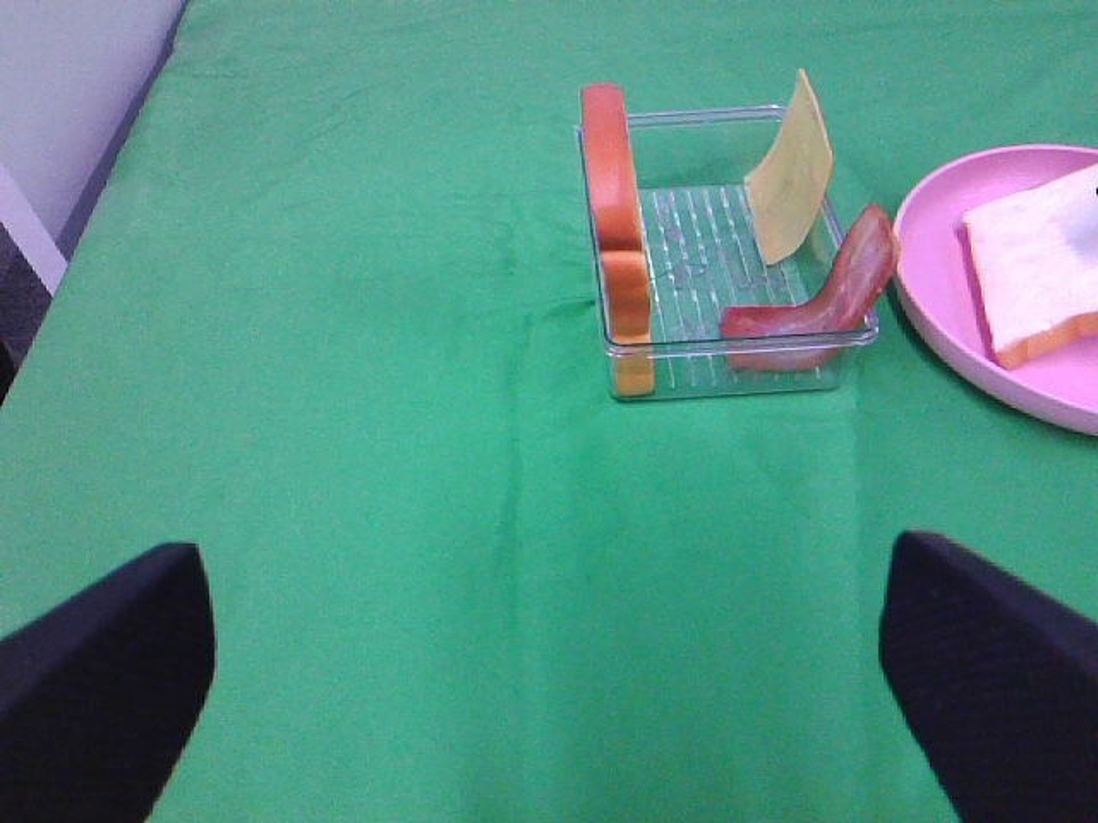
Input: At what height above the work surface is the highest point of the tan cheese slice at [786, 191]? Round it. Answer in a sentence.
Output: Its top is 8 centimetres up.
